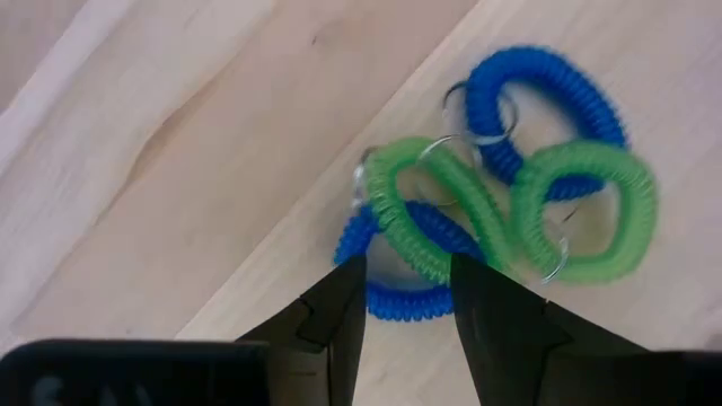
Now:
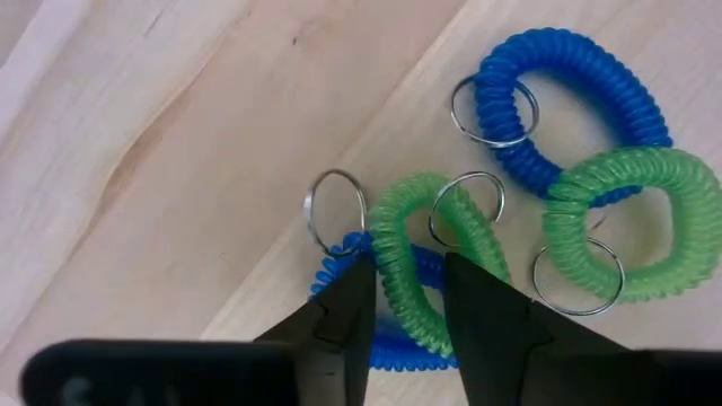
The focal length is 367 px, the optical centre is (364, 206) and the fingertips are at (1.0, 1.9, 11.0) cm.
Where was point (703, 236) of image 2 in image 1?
[637, 227]
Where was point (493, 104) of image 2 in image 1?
[480, 107]
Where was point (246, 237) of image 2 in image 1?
[262, 208]
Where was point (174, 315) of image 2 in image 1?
[189, 278]
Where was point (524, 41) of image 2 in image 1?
[508, 56]
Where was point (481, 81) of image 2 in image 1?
[470, 87]
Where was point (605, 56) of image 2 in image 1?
[576, 72]
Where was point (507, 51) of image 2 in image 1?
[493, 63]
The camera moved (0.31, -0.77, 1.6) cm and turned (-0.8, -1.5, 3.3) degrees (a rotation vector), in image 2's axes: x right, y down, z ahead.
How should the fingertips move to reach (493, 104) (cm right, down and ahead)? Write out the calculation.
Match in image 1: (480, 107)
Lens distortion: small
Without the rotation = (480, 107) rotated by (0.8, 1.5, -3.3) degrees = (485, 94)
Shift in y = 94 - 104 = -10 px
Pixels from centre = 94 - 206 = -112 px
Depth = (focal length * move down - pixels from centre * move ahead) / shift = (367 * (-0.77) - (-112) * 1.6) / (-10) = (-282.59 - (-179.2)) / (-10) = -103.39 / (-10) = 10.3 cm
Right of the camera = (x - centre x) * depth / focal length = (493 - 364) * 10.3 / 367 = 3.6 cm
Down from the camera = (y - centre y) * depth / focal length = (104 - 206) * 10.3 / 367 = -2.9 cm
From the fingertips = (right, down, depth) - fingertips = (3.6, -2.9, 10.3) - (1.0, 1.9, 11.0) = (2.6, -4.8, -0.7) cm
Between the fingers? no
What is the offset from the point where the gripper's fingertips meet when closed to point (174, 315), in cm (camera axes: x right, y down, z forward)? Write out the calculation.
Match in image 1: (189, 278)
Lens distortion: small
Without the rotation = (189, 278) rotated by (0.8, 1.5, -3.3) degrees = (205, 281)
Shift in y = 281 - 315 = -34 px
Pixels from centre = 281 - 206 = 75 px
Depth = (focal length * move down - pixels from centre * move ahead) / shift = (367 * (-0.77) - 75 * 1.6) / (-34) = (-282.59 - 120) / (-34) = -402.59 / (-34) = 11.8 cm
Right of the camera = (x - centre x) * depth / focal length = (174 - 364) * 11.8 / 367 = -6.1 cm
Down from the camera = (y - centre y) * depth / focal length = (315 - 206) * 11.8 / 367 = 3.5 cm
From the fingertips = (right, down, depth) - fingertips = (-6.1, 3.5, 11.8) - (1.0, 1.9, 11.0) = (-7.1, 1.6, 0.8) cm
Between the fingers? no
